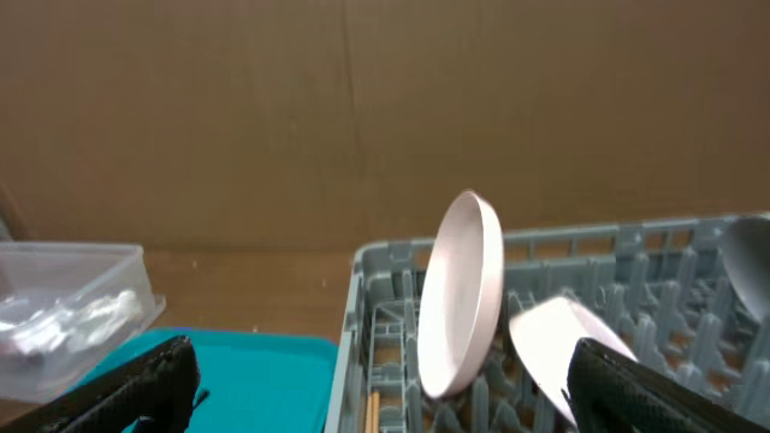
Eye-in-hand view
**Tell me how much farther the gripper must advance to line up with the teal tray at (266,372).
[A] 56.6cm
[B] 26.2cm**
B

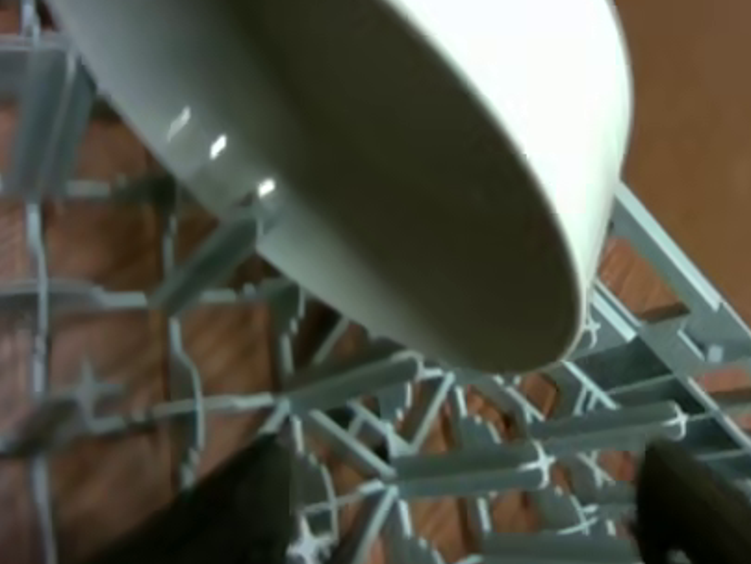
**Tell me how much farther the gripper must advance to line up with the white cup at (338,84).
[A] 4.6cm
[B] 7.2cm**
B

